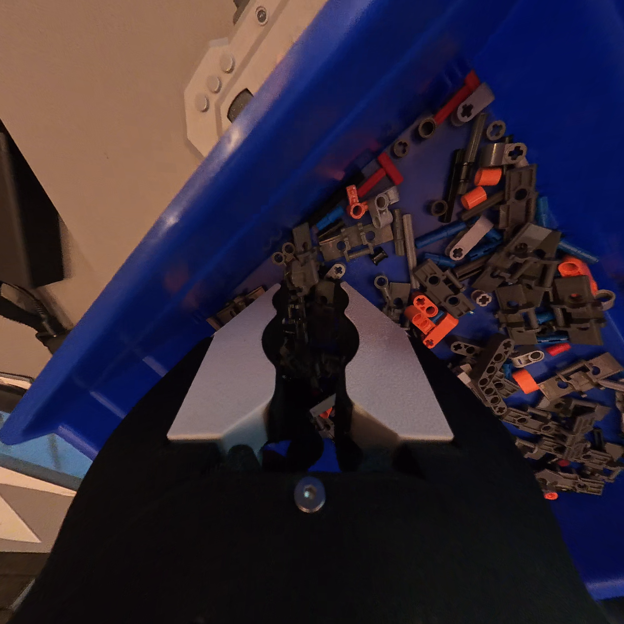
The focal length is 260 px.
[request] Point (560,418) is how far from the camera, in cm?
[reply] 16.6 cm
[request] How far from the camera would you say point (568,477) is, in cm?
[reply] 17.3 cm
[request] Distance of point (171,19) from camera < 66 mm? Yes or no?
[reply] No
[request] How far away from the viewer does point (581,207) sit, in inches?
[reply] 4.3 in
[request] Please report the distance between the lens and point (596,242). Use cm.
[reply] 11.5 cm
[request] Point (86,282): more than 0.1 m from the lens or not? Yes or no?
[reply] Yes
